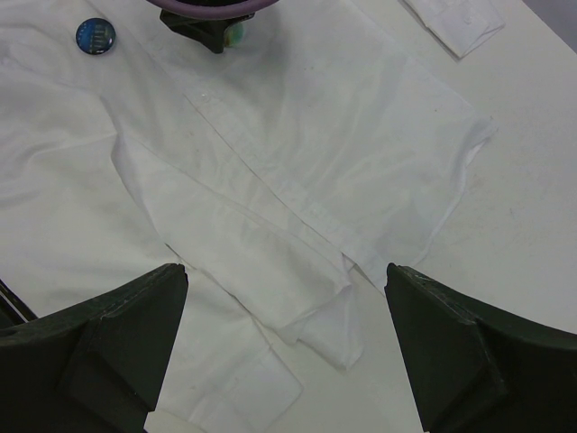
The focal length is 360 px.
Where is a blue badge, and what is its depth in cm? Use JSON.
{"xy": [95, 33], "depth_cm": 38.6}
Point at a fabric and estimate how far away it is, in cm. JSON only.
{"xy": [463, 24], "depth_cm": 45.9}
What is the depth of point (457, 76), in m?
0.448
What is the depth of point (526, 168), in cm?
44.1
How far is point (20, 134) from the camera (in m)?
0.365
